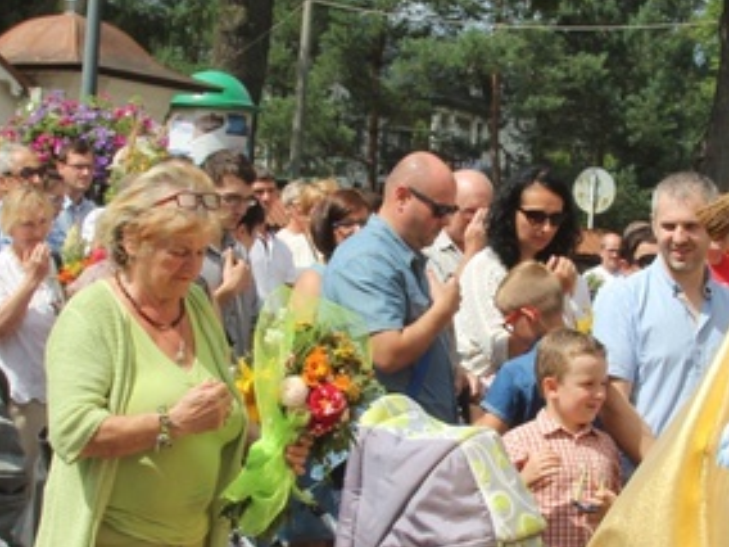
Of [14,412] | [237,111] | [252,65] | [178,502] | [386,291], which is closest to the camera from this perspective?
[178,502]

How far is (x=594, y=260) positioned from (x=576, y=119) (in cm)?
4541

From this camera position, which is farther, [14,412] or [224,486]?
[14,412]

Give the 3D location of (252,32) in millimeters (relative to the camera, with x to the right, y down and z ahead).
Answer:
(-1501, -3251, 26601)

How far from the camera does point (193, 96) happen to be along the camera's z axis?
17.1 m

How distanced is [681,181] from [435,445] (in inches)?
89.3

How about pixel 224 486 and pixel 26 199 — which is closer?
pixel 224 486

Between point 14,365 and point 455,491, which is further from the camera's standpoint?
point 14,365

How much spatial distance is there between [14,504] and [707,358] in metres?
2.80

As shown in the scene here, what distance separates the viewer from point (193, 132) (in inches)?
602

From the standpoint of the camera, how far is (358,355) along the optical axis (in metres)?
5.91

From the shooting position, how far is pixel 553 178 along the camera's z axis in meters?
7.69

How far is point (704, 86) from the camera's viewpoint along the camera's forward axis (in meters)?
65.2

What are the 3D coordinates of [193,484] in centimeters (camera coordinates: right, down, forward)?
(-45, 55, 515)

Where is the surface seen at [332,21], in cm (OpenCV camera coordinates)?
(-98, -776, 6082)

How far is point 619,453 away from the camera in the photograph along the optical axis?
265 inches

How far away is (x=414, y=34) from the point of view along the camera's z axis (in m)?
62.4

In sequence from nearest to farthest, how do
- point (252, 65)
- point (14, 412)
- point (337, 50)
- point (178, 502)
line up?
point (178, 502)
point (14, 412)
point (252, 65)
point (337, 50)

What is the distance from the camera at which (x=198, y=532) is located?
5.22m

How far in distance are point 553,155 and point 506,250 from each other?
58.5m

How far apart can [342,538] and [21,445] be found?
7.54 feet

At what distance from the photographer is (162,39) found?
43815 millimetres

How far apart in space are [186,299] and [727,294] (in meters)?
3.11
